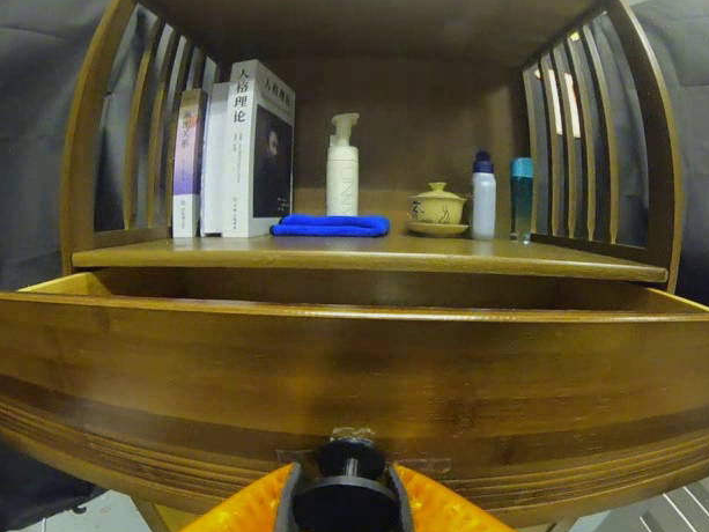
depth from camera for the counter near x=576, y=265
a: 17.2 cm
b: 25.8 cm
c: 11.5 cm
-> b
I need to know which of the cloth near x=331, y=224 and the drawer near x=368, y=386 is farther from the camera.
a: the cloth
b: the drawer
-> a
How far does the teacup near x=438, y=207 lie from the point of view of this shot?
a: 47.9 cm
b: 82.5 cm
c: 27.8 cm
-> a
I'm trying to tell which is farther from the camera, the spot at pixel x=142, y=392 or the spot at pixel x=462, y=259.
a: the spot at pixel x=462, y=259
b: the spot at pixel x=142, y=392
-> a
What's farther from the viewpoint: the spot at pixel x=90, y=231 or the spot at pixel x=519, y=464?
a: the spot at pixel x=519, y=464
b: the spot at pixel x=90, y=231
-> b
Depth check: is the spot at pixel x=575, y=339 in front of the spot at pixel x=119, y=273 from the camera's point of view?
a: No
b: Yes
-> b
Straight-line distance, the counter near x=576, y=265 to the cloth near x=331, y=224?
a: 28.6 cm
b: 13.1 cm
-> a
